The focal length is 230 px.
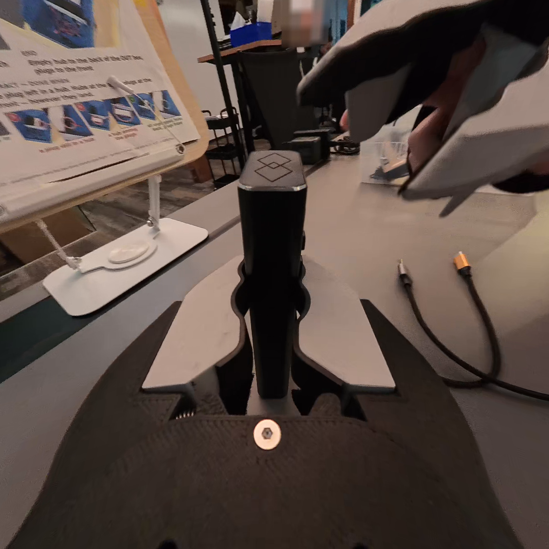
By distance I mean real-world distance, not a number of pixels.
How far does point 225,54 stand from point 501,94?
2613 mm

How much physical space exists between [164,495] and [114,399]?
3.0 centimetres

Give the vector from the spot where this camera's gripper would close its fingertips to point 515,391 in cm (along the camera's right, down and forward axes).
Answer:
(16.8, 9.1, 1.6)

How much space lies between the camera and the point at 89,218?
2600 mm

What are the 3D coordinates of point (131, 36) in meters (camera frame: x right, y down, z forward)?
(-0.168, -0.280, 0.271)

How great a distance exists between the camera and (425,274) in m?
0.264

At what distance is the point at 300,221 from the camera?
8.6 centimetres

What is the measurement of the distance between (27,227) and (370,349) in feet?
9.056

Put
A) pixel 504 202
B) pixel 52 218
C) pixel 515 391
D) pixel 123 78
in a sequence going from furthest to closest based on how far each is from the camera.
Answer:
1. pixel 52 218
2. pixel 504 202
3. pixel 123 78
4. pixel 515 391

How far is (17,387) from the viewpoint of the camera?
0.727 ft

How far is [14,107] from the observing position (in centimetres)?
20.9

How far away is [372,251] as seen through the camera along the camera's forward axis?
309 mm

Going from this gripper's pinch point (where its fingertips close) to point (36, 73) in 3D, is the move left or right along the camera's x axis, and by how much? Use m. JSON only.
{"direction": "left", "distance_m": 0.225}

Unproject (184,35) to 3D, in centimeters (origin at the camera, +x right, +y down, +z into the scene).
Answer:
(-155.7, -412.9, 397.7)

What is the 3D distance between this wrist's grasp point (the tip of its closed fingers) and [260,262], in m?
0.049

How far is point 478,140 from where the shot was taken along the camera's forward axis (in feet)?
0.223

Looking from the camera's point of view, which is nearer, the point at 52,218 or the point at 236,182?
the point at 236,182

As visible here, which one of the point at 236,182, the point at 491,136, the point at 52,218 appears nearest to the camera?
the point at 491,136

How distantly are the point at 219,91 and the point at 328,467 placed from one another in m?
6.043

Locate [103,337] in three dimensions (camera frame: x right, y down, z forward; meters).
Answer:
(-0.189, 0.070, 0.255)

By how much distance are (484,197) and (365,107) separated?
38.6 centimetres

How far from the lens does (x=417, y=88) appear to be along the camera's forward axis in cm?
12.6

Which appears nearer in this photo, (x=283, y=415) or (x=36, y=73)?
(x=283, y=415)

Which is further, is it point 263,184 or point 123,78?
point 123,78

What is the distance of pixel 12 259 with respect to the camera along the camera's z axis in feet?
6.386

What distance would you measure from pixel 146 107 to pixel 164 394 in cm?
34.8

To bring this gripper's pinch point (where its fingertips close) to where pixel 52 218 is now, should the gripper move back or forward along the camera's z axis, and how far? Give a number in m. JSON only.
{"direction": "forward", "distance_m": 1.840}
